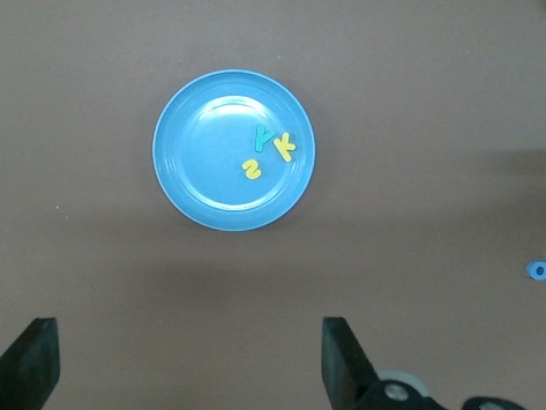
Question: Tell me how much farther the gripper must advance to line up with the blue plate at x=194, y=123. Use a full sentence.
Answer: Projected onto the approach axis, the distance from the fingertips to the blue plate at x=194, y=123 comes to 404 millimetres.

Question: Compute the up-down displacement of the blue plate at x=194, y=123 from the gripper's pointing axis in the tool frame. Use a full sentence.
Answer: Seen from the wrist camera, the blue plate at x=194, y=123 sits off the gripper axis vertically, at 70 millimetres up.

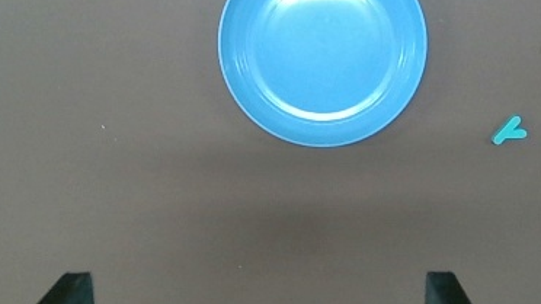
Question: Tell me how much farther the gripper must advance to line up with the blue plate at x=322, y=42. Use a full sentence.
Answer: Projected onto the approach axis, the distance from the fingertips to the blue plate at x=322, y=42 comes to 394 millimetres.

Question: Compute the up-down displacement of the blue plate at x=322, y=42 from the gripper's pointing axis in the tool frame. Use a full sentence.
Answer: Seen from the wrist camera, the blue plate at x=322, y=42 sits off the gripper axis vertically, at 56 millimetres up.

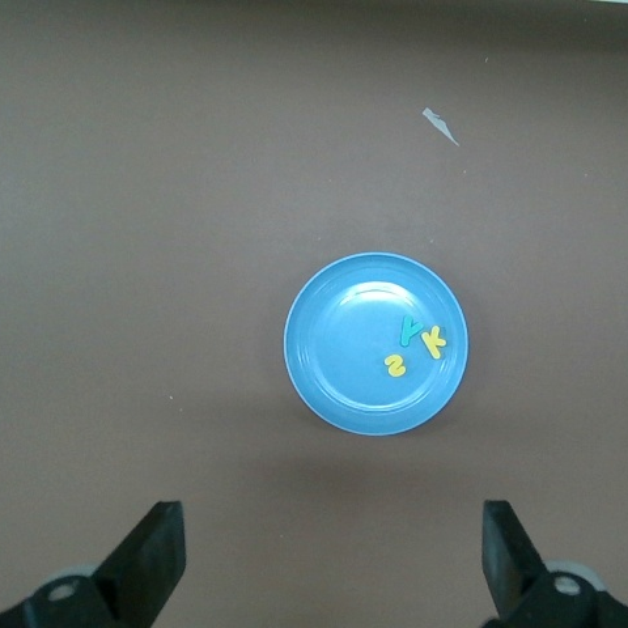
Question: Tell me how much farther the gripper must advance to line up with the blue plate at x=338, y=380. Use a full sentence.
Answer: Projected onto the approach axis, the distance from the fingertips to the blue plate at x=338, y=380 comes to 395 millimetres.

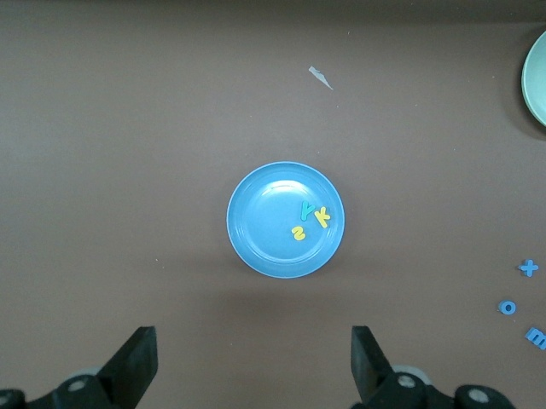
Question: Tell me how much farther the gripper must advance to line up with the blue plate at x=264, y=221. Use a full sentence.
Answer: Projected onto the approach axis, the distance from the fingertips to the blue plate at x=264, y=221 comes to 411 millimetres.

